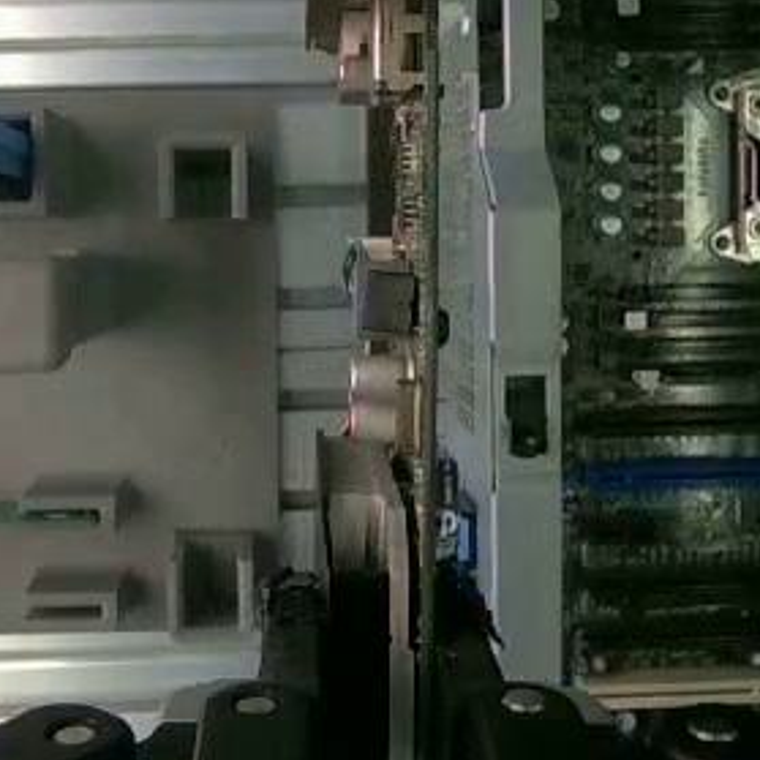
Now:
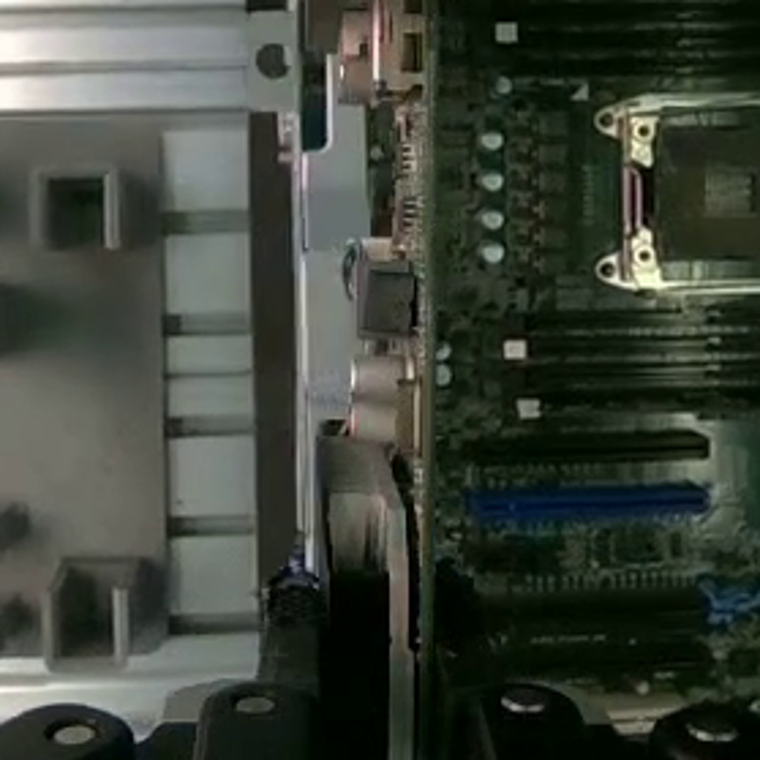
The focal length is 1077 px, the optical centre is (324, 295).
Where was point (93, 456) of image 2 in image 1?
[208, 429]
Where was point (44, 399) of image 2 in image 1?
[160, 371]
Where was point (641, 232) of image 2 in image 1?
[756, 206]
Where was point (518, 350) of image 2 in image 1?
[638, 321]
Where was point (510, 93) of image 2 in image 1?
[628, 67]
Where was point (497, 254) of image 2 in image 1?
[614, 227]
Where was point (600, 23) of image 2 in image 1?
out of view
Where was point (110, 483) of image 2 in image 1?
[224, 456]
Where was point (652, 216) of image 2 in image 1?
out of view
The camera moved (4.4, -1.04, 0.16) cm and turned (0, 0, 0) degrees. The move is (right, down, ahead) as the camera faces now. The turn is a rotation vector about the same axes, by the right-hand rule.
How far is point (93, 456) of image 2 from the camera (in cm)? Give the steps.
Same point in image 1: (208, 429)
Lens distortion: small
With the camera's turn undone = (208, 429) rotated by (0, 0, 0) degrees = (208, 429)
Shift in x = 208 − 93 = 115 px
Pixels from centre = 208 − 324 = -116 px
Depth = (focal length × move right − pixels from centre × move ahead) / shift = (1077 × 4.4 − (-116) × 0.16) / 115 = (4738.8 − (-18.56)) / 115 = 4757.36 / 115 = 41.4 cm
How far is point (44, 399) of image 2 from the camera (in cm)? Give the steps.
Same point in image 1: (160, 371)
Lens distortion: small
With the camera's turn undone = (160, 371) rotated by (0, 0, 0) degrees = (160, 371)
Shift in x = 160 − 44 = 116 px
Pixels from centre = 160 − 324 = -164 px
Depth = (focal length × move right − pixels from centre × move ahead) / shift = (1077 × 4.4 − (-164) × 0.16) / 116 = (4738.8 − (-26.24)) / 116 = 4765.04 / 116 = 41.1 cm
